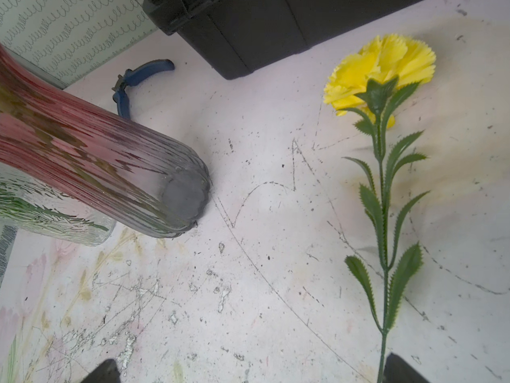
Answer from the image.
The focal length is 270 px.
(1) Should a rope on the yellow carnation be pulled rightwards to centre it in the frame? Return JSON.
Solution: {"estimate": "no"}
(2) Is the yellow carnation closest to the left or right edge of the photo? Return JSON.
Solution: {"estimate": "right"}
